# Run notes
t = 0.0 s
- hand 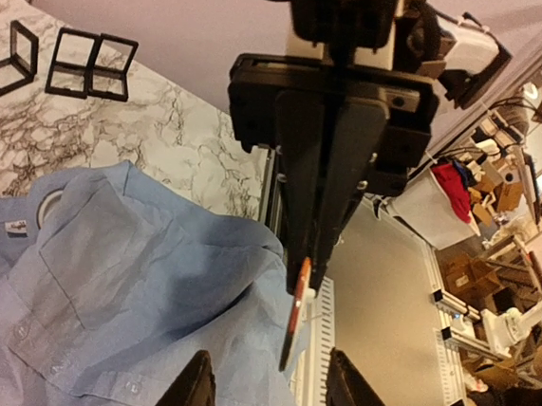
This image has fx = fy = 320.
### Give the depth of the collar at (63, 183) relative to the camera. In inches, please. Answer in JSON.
{"estimate_in": 8.8}

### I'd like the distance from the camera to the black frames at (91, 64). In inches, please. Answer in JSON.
{"estimate_in": 17.6}

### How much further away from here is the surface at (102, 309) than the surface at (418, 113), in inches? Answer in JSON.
{"estimate_in": 4.2}

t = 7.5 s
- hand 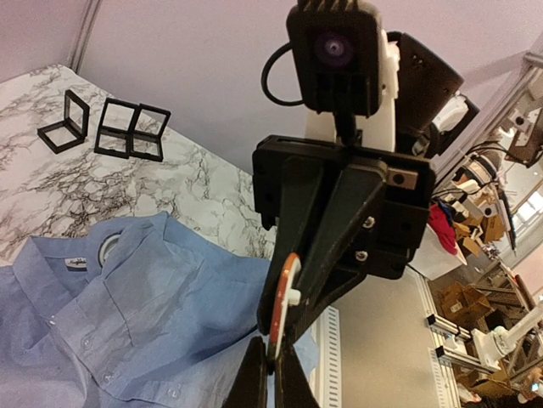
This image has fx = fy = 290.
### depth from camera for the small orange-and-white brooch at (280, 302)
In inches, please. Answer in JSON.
{"estimate_in": 3.5}

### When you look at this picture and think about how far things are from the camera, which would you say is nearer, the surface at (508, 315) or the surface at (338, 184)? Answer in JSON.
{"estimate": "surface at (338, 184)"}

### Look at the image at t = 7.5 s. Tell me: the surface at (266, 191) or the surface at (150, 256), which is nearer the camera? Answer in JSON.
{"estimate": "surface at (266, 191)"}

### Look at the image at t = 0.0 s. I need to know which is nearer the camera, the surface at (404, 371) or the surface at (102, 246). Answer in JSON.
{"estimate": "surface at (102, 246)"}

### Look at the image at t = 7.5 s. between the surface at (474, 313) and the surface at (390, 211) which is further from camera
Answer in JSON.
{"estimate": "surface at (474, 313)"}

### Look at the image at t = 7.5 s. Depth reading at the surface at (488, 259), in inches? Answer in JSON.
{"estimate_in": 128.9}

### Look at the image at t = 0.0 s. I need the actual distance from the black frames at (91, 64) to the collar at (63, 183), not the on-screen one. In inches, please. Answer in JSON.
{"estimate_in": 13.2}

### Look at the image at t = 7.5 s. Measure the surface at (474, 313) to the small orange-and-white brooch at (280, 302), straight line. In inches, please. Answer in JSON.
{"estimate_in": 126.5}

